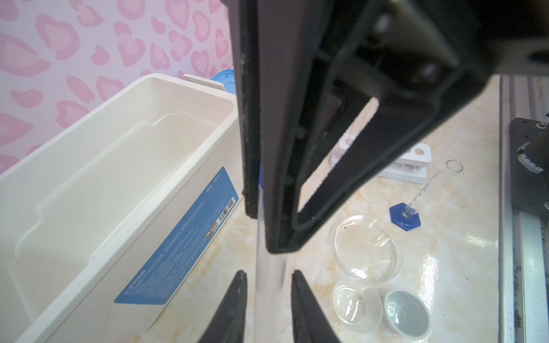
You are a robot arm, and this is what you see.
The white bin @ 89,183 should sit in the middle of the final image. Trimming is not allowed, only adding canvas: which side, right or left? left
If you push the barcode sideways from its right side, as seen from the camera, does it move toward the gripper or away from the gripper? away from the gripper
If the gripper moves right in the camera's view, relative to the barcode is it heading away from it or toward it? away from it
